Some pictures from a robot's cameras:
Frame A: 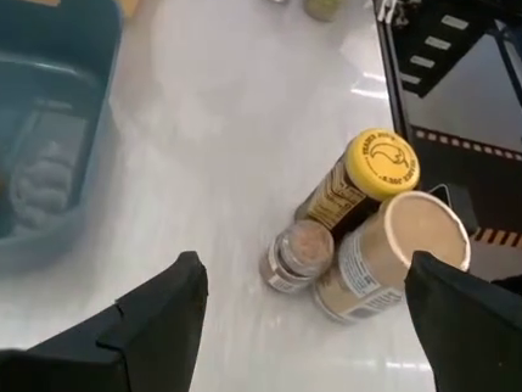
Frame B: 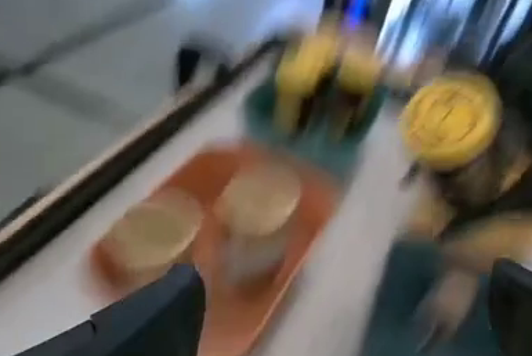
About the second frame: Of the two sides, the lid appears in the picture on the right.
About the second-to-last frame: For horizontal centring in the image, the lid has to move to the left.
